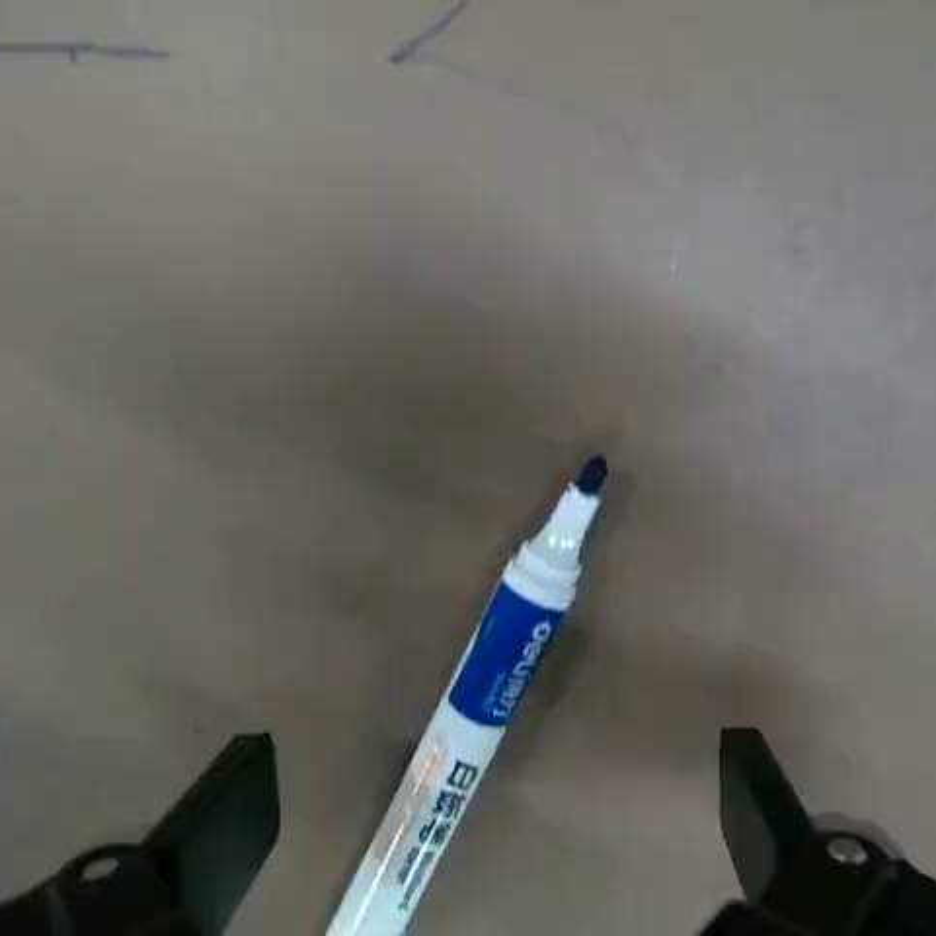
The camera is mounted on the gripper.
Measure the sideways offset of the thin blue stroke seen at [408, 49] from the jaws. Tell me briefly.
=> Something like 1.8 centimetres left.
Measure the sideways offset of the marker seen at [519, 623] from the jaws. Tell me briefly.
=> Something like 0.3 centimetres right.
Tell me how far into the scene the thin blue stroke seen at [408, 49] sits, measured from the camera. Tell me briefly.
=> It's about 14.4 centimetres away.
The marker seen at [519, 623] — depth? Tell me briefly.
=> Estimated at 14.9 centimetres.
